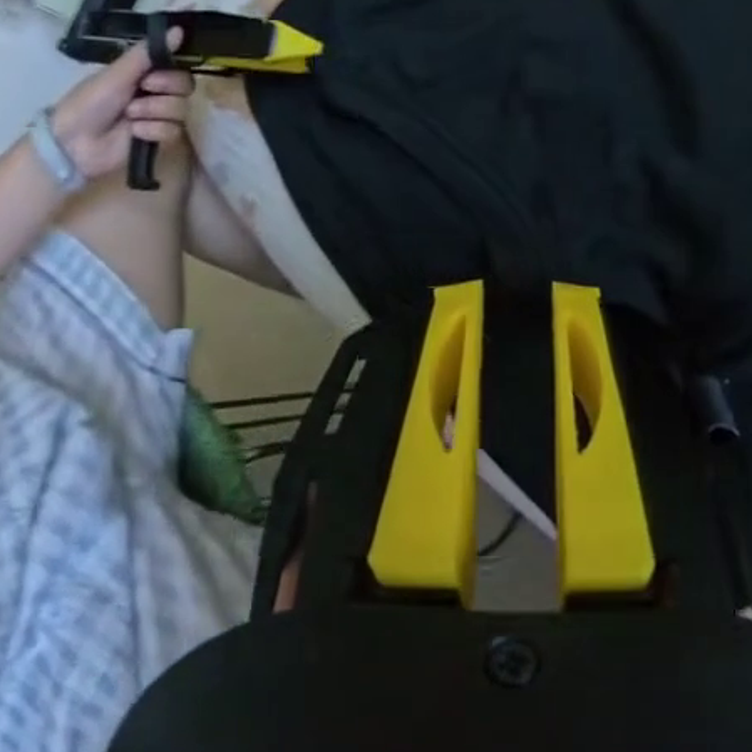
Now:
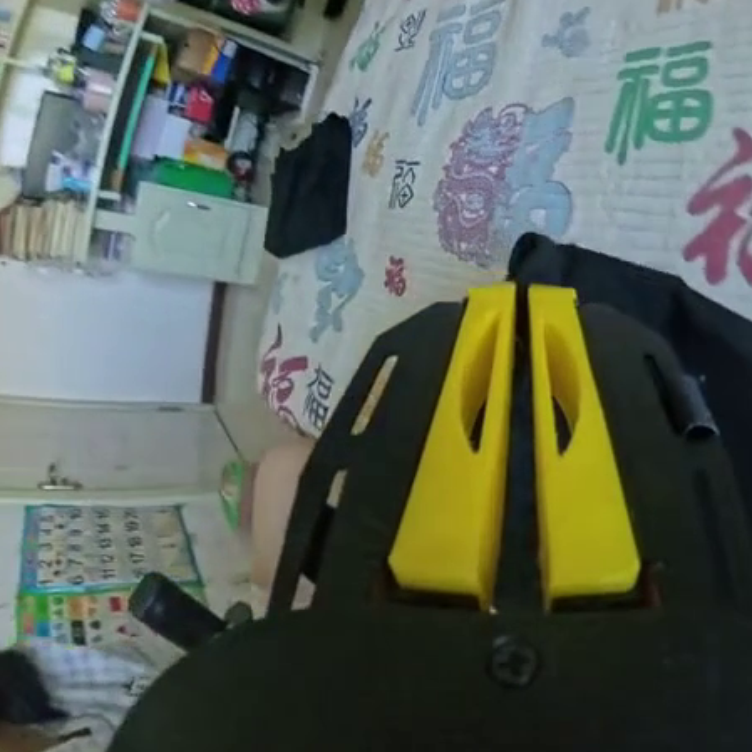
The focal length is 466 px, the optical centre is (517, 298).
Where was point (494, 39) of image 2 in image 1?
out of view
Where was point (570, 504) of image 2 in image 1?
moved
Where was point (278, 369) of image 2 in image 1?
hidden
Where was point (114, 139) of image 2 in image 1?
out of view
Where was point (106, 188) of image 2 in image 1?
out of view
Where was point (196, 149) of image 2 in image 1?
out of view
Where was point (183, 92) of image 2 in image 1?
out of view
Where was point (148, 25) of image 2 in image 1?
out of view
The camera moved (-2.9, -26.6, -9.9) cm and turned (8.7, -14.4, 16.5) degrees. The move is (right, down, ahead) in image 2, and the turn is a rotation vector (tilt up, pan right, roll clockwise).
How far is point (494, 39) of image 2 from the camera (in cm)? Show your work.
Match in image 1: out of view, so can't triangulate
Depth ≈ 47.4 cm
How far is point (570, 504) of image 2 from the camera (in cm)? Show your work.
Match in image 1: it moved, so can't triangulate
Depth ≈ 6.7 cm
